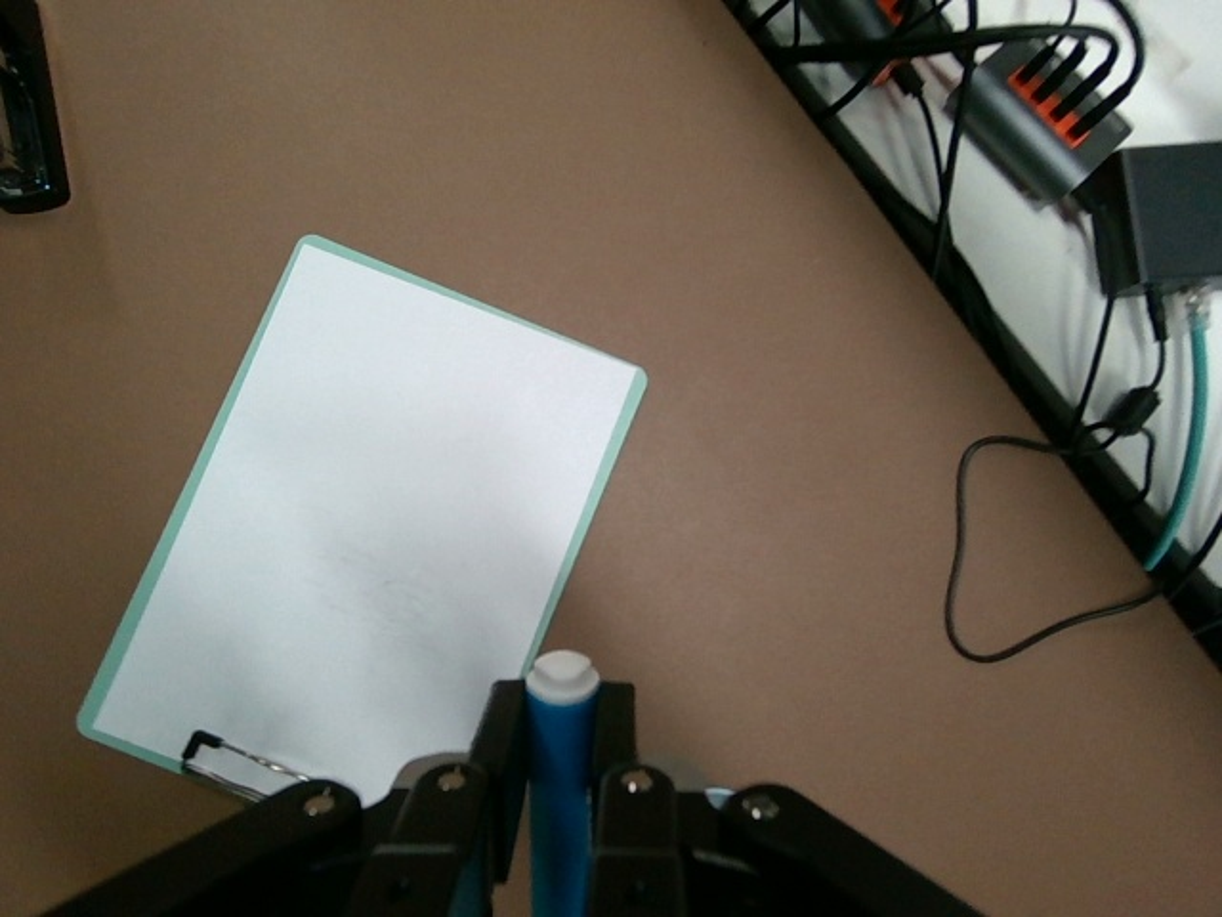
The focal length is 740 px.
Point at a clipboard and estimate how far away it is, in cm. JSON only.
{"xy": [367, 553], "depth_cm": 41.9}
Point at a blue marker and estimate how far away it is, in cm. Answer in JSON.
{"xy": [562, 682], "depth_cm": 15.5}
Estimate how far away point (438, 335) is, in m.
0.432
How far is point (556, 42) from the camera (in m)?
0.453
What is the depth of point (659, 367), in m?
0.437
